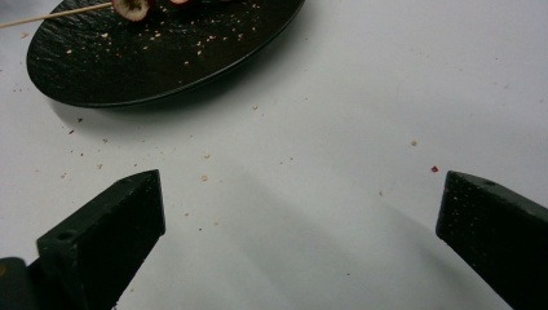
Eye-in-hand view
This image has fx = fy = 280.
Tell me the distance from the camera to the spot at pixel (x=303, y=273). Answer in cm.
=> approx. 10.9 cm
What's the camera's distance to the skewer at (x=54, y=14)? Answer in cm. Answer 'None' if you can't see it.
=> approx. 22.3 cm
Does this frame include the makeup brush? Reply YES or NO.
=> NO
